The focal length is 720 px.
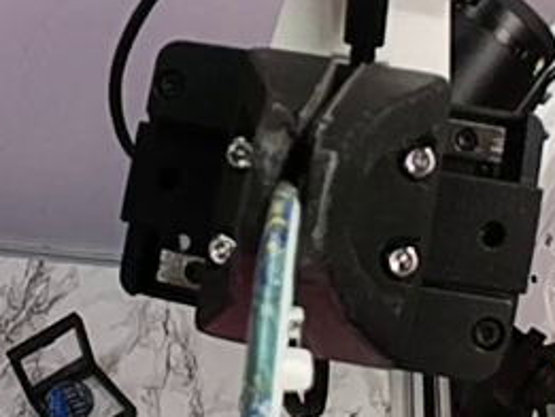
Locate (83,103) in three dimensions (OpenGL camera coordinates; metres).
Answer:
(-0.189, 0.100, -0.685)

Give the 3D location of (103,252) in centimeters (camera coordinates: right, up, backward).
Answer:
(-20.0, -5.2, -82.1)

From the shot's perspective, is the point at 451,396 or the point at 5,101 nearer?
the point at 451,396

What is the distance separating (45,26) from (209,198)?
20.44 inches

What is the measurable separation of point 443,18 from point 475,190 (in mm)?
53

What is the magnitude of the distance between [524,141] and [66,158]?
0.629 m

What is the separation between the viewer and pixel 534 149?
0.177 meters

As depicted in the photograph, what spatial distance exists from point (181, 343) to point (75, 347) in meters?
0.097

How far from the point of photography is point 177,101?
0.560ft

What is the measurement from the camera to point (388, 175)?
0.475ft

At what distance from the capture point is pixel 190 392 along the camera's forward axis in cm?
61.4

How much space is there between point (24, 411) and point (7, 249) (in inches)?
9.72

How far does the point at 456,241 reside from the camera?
0.164 meters

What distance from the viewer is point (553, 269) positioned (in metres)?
0.456

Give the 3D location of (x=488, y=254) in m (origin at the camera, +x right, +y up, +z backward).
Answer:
(0.049, -0.011, -0.165)

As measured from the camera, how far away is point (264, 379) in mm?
83

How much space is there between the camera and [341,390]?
613mm

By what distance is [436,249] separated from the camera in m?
0.164

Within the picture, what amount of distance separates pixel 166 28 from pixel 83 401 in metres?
0.331
